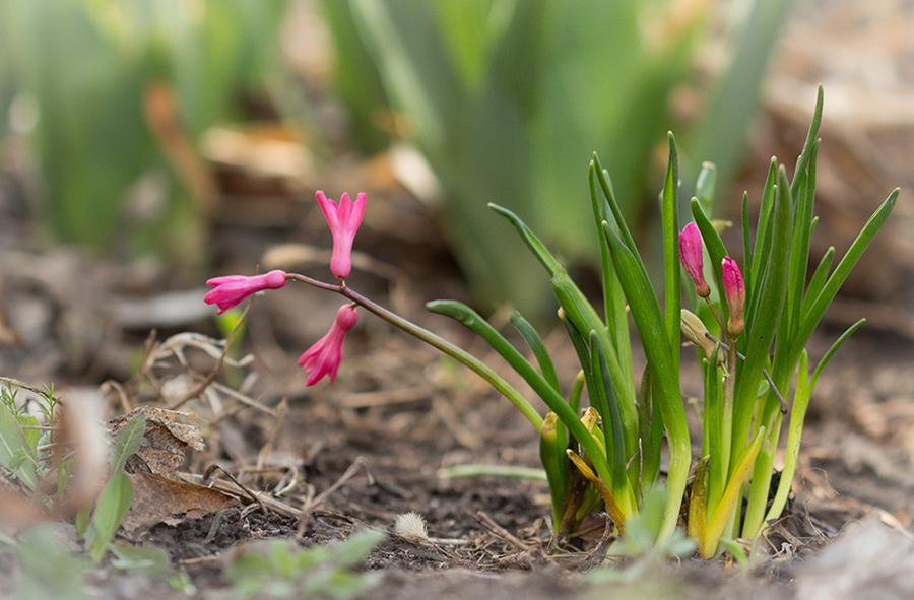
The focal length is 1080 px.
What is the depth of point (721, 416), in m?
0.331
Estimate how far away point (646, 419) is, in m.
0.339
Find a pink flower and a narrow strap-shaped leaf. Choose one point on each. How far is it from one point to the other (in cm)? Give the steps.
Pink flower: pixel (342, 228), depth ≈ 31.5 cm
Narrow strap-shaped leaf: pixel (658, 368), depth ≈ 32.1 cm
Gap in the image plane ≈ 10.2 cm
Depth gap = 32.1 - 31.5 = 0.6 cm
Distance = sqrt(gap in the image plane^2 + depth gap^2) = sqrt(10.2^2 + 0.6^2) = 10.2 cm
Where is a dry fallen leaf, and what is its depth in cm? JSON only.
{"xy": [165, 471], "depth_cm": 33.9}
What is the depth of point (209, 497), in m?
0.331
